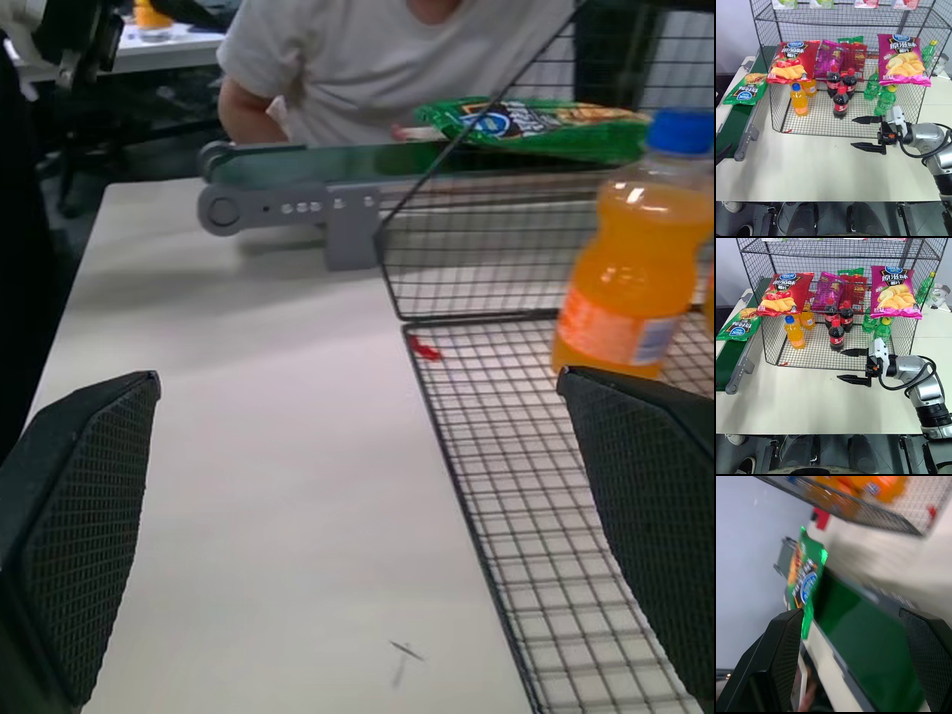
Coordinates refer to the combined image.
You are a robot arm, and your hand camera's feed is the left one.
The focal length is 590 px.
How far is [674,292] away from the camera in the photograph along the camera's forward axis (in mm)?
320

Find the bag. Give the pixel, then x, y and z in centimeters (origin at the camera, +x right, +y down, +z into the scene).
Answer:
(535, 123), at (14.6, -19.3, 49.4)

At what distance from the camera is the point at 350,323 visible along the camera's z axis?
42.4 cm

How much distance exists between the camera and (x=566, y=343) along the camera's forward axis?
0.36 m

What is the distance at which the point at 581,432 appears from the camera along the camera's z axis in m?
0.10

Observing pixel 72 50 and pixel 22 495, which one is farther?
pixel 72 50

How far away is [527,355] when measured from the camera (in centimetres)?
40.0

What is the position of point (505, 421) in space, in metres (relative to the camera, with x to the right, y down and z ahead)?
(0.084, 0.037, 0.347)

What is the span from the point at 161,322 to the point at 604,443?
1.222ft

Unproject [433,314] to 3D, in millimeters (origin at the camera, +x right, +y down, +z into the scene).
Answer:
(55, -31, 435)

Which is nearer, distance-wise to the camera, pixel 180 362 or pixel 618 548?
pixel 618 548

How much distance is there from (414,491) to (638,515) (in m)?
0.22

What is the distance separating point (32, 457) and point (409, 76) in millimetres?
797

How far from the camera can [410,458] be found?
32.0 centimetres

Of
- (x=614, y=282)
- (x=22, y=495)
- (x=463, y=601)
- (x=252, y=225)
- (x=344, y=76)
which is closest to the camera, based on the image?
(x=22, y=495)

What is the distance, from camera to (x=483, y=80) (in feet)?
2.54

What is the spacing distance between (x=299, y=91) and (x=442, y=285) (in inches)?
18.93

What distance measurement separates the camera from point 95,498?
7.0 cm
